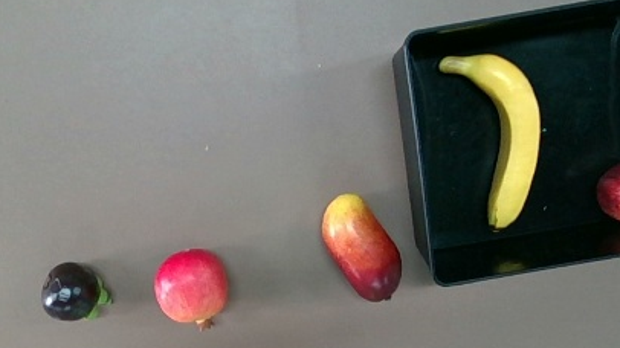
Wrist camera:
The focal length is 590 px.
Input: Moving a pointer leftward across the image, is the red pomegranate reached after the red-yellow mango-like fruit at (x=362, y=246)?
Output: yes
Input: After a quarter turn clockwise of the image, which of the yellow banana or the red pomegranate lies closer to the right edge?
Output: the yellow banana
Input: If the red pomegranate rolls and bumps the small dark fruit at (x=72, y=292), does the small dark fruit at (x=72, y=292) get pushed left or right as the camera sees it?
Output: left
Input: Split the photo with one vertical cut so the yellow banana and the small dark fruit at (x=72, y=292) land in different parts: is the small dark fruit at (x=72, y=292) in the left or right part?
Output: left
Input: Which direction, right or left, must x grow across the image so that the red-yellow mango-like fruit at (x=362, y=246) gets a larger x than the yellow banana?
Output: left
